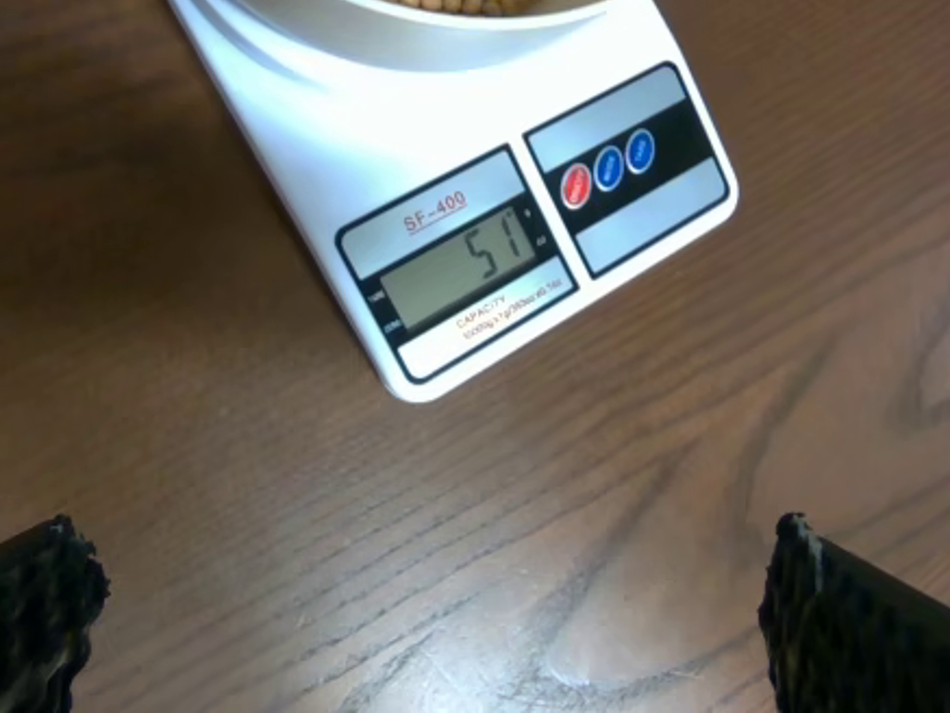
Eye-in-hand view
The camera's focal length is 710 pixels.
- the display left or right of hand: right
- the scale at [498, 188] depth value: 23.2 cm
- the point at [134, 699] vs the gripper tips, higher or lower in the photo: lower
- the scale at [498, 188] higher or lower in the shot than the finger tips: higher
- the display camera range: 23.1 cm
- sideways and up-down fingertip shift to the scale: right: 2.0 cm and up: 1.0 cm
